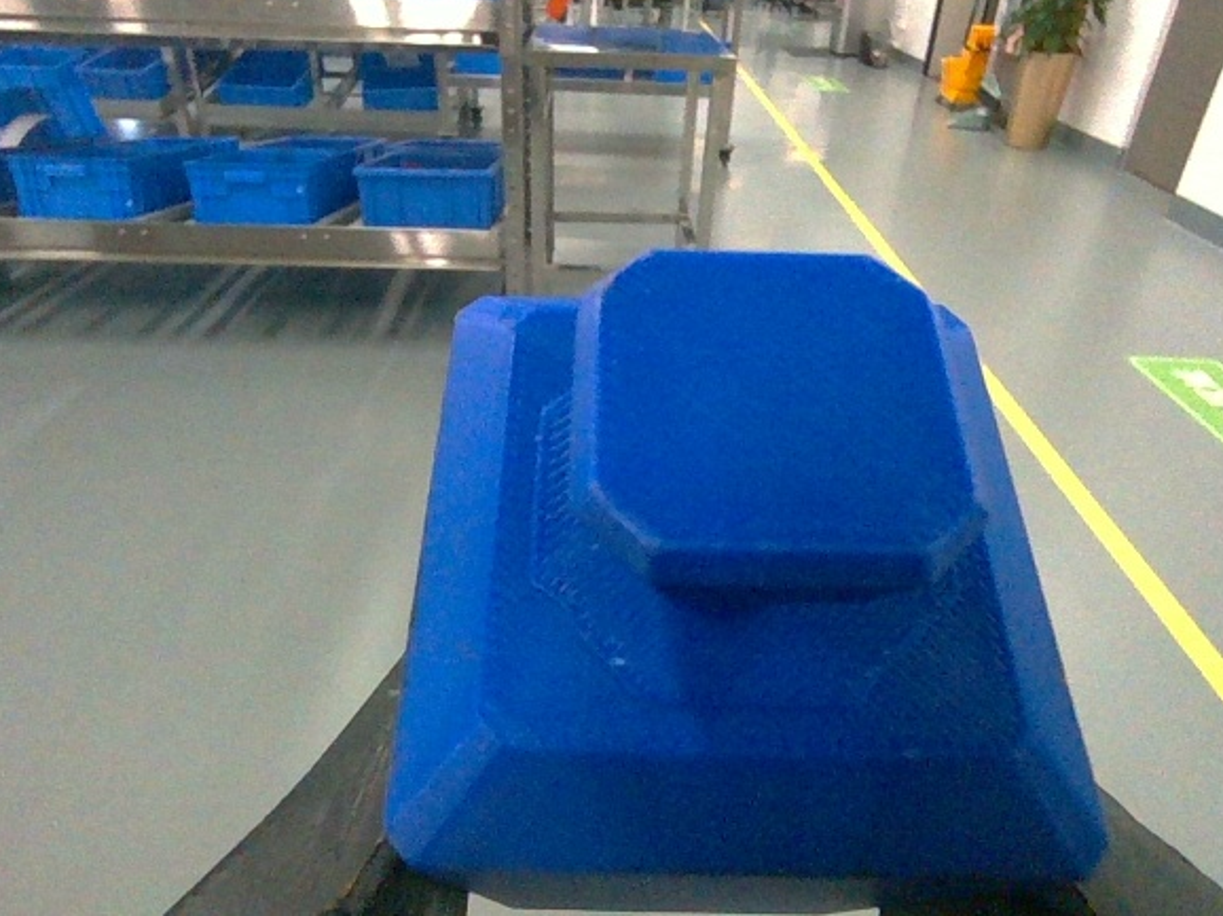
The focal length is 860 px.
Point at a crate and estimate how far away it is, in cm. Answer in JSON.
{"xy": [430, 185], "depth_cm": 218.3}
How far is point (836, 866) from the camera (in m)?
0.063
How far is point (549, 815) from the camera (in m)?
0.061
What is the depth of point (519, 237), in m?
2.356
